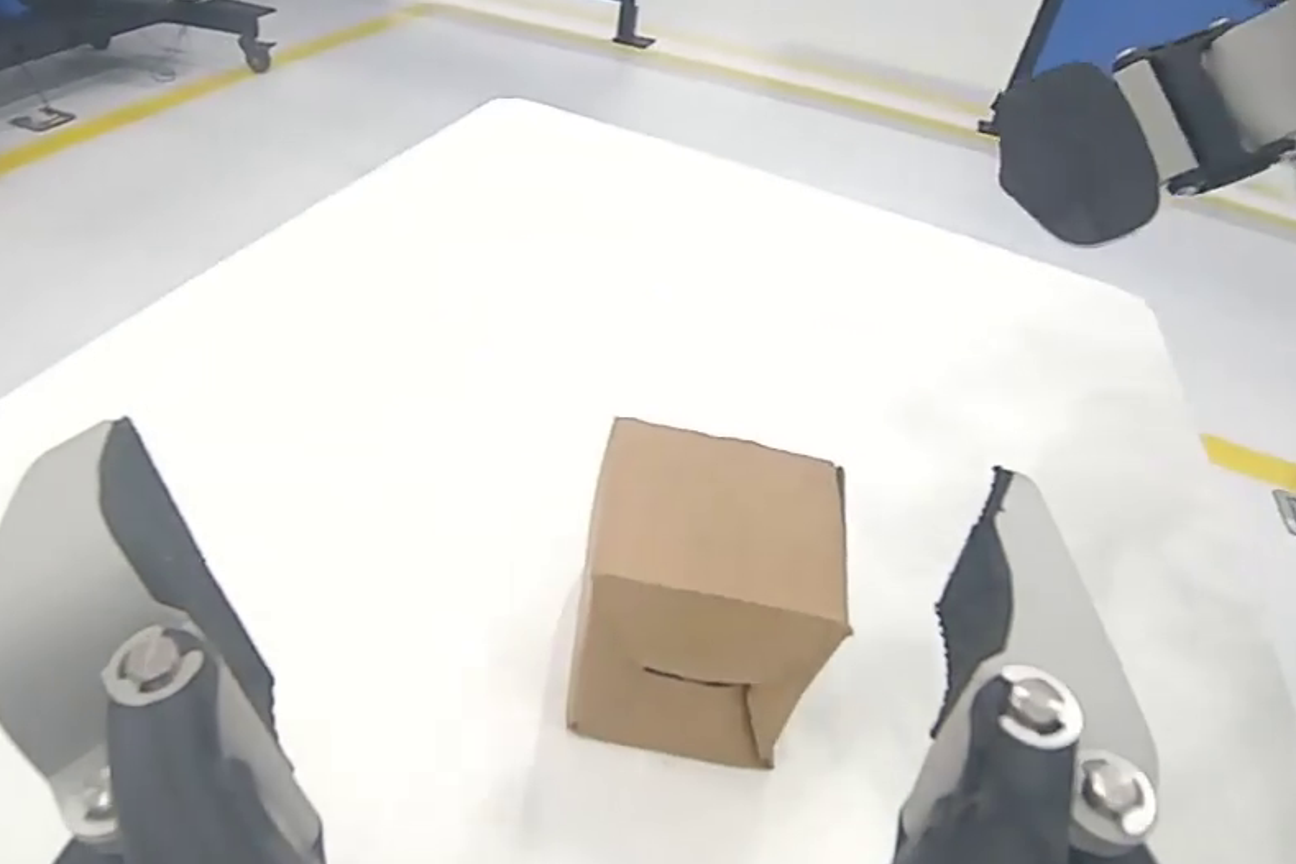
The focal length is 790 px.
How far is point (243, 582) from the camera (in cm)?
30.4
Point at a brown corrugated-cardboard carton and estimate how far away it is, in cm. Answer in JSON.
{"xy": [715, 590], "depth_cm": 22.9}
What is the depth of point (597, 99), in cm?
253.3
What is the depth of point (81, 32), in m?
2.059
